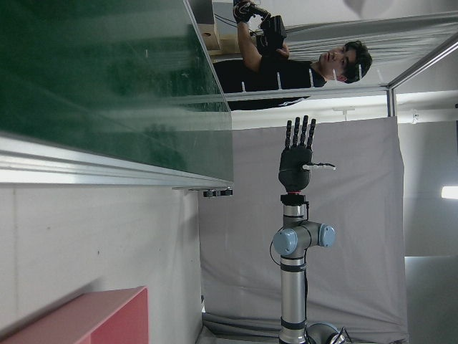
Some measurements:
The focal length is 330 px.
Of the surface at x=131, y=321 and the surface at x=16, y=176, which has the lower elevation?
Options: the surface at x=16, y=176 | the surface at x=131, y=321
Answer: the surface at x=131, y=321
